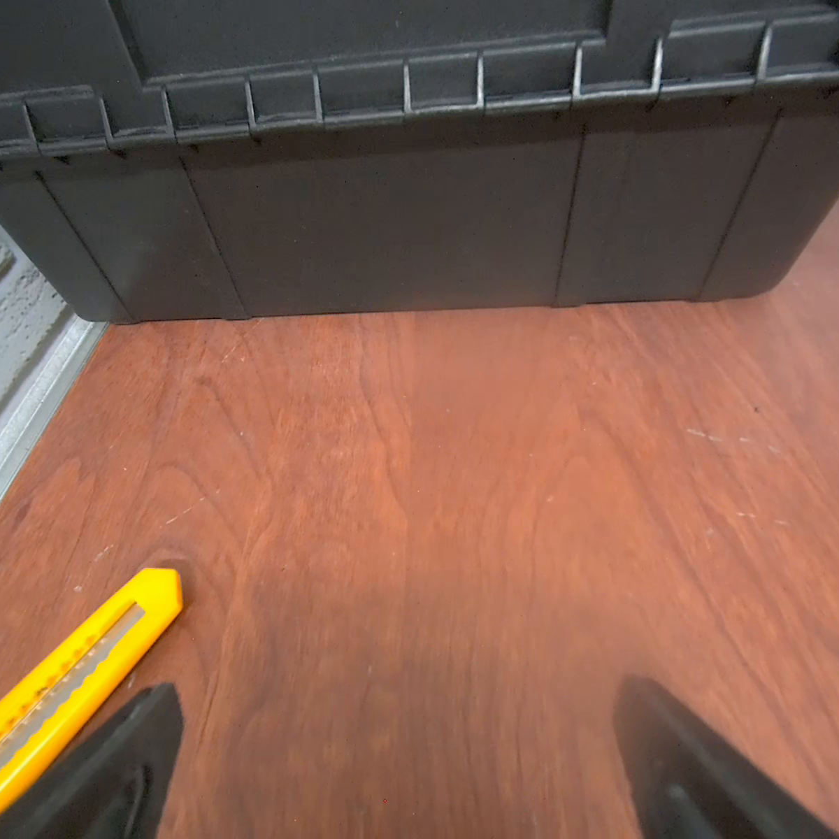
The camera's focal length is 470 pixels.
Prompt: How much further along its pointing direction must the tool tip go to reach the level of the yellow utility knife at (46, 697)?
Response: The yellow utility knife at (46, 697) is 4.8 cm ahead.

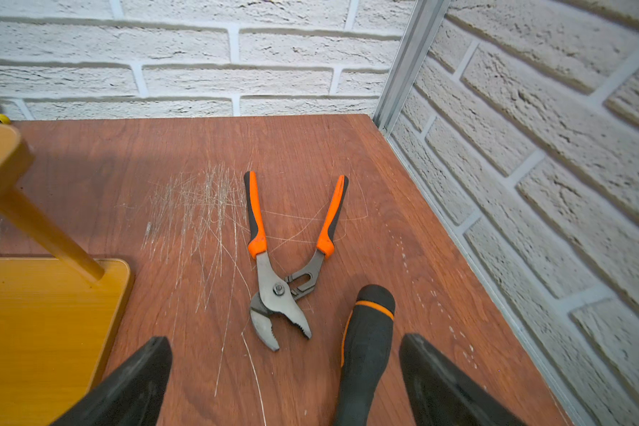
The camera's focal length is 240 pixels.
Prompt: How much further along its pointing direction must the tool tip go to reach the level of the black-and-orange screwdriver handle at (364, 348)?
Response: The black-and-orange screwdriver handle at (364, 348) is 5.8 cm ahead.

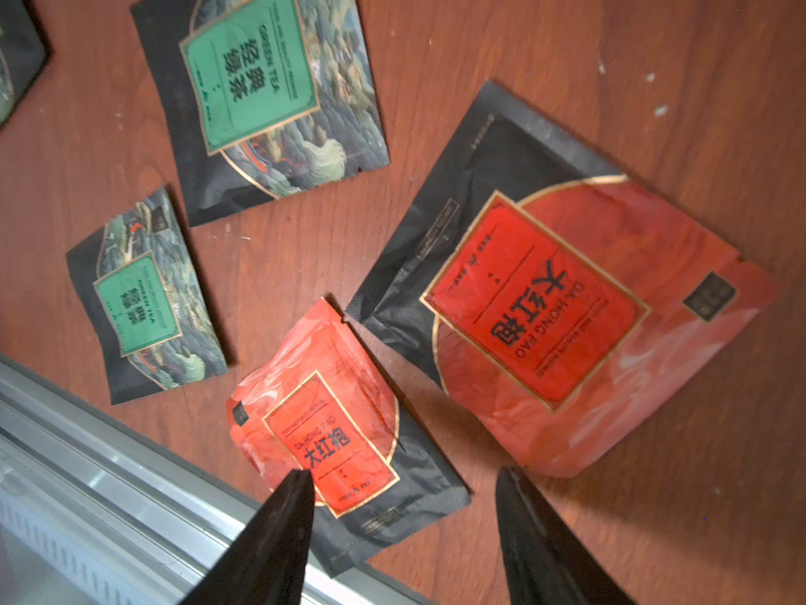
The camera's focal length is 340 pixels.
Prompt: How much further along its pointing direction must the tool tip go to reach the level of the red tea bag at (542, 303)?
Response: The red tea bag at (542, 303) is 2.6 cm ahead.

